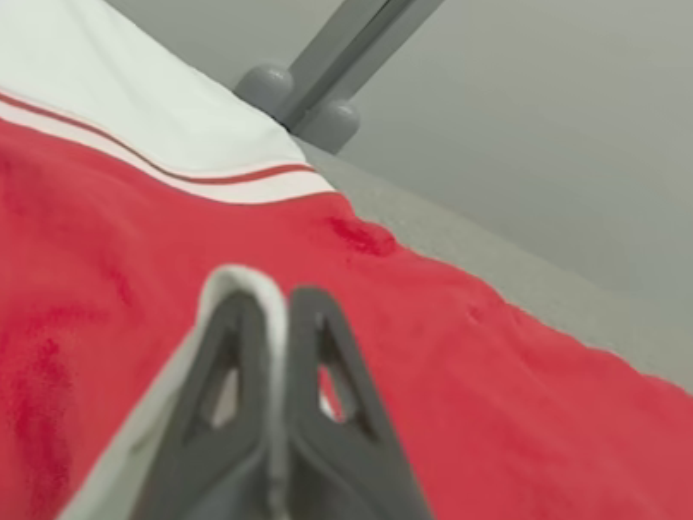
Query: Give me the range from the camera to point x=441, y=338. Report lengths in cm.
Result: 30.8
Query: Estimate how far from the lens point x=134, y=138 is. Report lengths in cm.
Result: 28.2
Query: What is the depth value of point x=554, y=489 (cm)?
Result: 28.8
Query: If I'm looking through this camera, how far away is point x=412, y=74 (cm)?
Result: 68.1
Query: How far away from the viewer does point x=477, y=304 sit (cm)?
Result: 33.6
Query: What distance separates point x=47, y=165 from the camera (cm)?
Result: 22.3
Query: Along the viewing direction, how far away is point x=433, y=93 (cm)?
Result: 69.7
